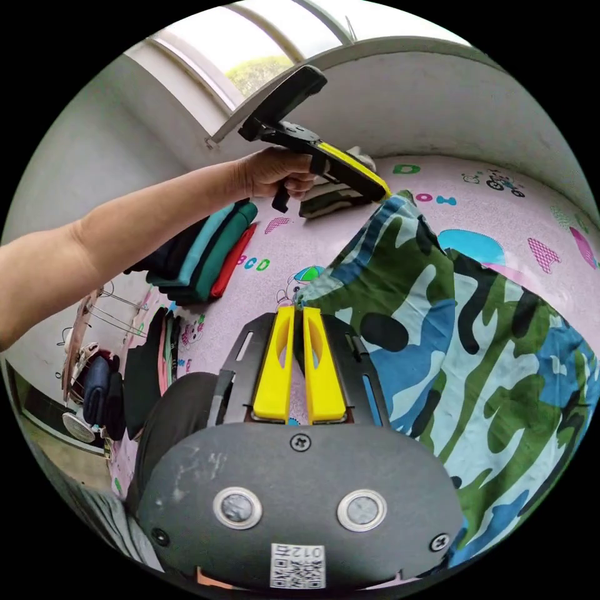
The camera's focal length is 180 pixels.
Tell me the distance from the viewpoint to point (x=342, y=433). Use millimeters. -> 43
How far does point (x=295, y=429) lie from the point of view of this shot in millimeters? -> 45
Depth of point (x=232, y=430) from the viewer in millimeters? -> 43
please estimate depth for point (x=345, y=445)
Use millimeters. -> 40
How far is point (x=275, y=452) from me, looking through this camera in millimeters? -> 38
